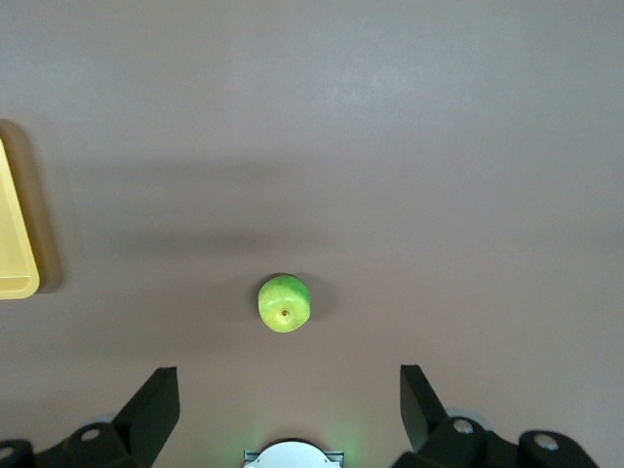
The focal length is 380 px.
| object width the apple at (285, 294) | 7.3 cm |
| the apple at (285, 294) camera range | 53.7 cm |
